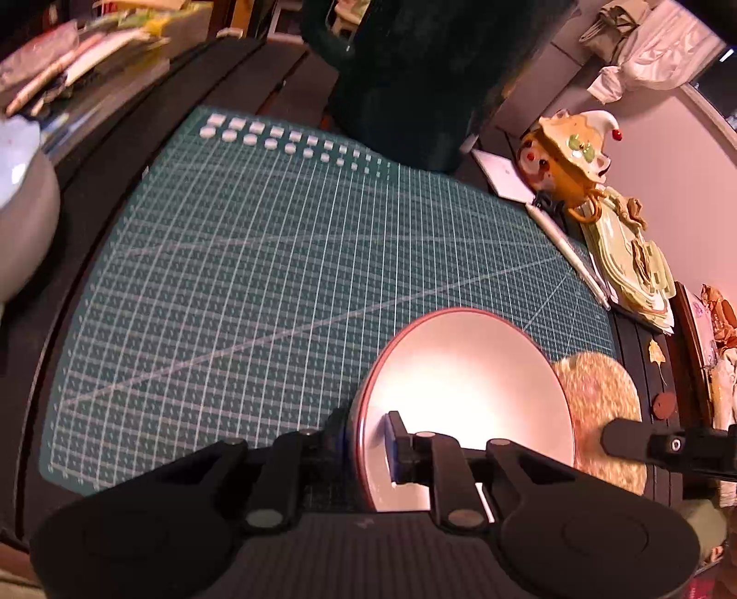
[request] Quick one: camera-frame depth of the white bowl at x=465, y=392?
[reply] 15.9cm
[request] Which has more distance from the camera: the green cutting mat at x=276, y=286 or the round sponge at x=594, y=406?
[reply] The green cutting mat
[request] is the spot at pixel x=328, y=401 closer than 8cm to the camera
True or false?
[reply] False
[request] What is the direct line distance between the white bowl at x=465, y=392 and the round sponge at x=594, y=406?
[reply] 6.8cm
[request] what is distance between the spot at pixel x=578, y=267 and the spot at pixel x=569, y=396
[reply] 22.6cm
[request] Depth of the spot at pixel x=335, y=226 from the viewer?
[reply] 22.0cm
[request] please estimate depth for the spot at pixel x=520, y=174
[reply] 35.4cm
